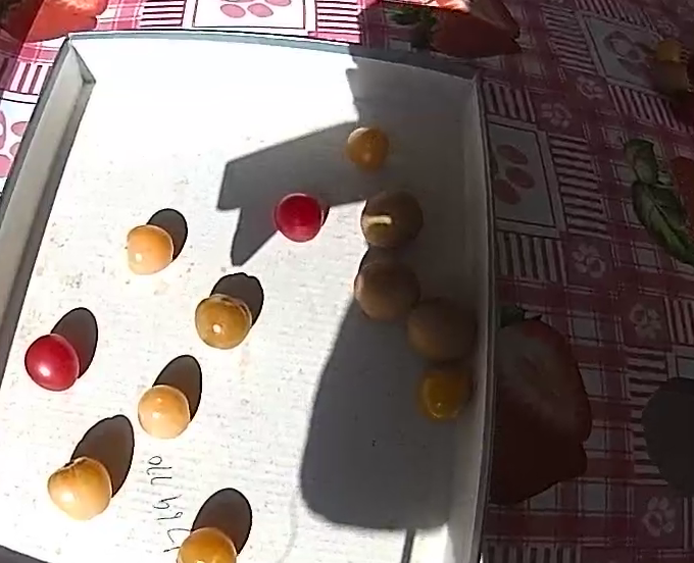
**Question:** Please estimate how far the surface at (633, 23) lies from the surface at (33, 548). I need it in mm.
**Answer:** ~481 mm

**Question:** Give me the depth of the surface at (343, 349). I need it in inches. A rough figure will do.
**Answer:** ~10 in

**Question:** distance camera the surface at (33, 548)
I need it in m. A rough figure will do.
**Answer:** ~0.20 m

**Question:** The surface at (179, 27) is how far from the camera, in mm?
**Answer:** ~336 mm

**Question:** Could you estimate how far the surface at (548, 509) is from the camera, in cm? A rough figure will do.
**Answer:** ~24 cm

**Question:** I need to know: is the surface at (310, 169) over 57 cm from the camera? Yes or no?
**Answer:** No

